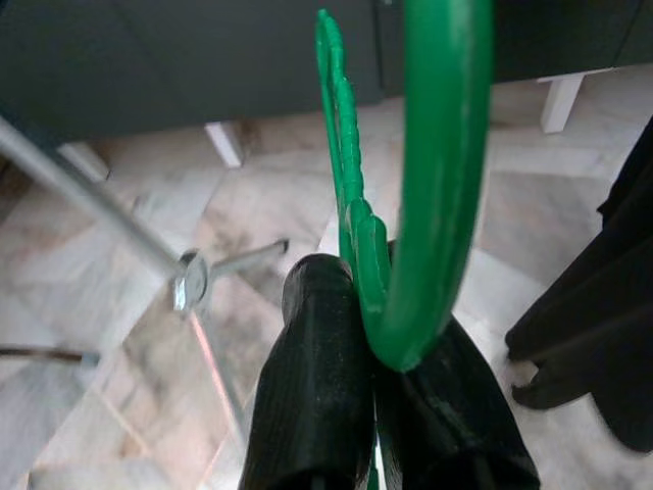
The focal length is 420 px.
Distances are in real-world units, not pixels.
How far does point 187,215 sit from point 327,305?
1055 millimetres

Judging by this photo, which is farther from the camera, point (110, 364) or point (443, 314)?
point (110, 364)

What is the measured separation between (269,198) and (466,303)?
20.55 inches

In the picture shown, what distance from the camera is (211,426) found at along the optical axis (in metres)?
0.767

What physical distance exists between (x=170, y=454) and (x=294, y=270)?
0.817 meters

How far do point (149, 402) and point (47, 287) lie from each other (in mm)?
444

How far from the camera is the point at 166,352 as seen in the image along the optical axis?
864 millimetres

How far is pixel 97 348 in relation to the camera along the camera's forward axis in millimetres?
900

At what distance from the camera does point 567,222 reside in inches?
33.07

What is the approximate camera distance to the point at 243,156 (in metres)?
1.103

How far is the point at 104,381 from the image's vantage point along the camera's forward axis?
0.857 meters

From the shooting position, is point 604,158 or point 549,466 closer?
point 549,466

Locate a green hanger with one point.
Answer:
(441,153)

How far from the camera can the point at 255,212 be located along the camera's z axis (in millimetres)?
1013

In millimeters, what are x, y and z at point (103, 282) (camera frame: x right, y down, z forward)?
(-542, 90, 991)

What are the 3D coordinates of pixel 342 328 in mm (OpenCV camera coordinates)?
(2, 13, 65)

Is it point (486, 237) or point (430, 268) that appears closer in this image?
point (430, 268)

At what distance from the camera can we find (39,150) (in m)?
0.323
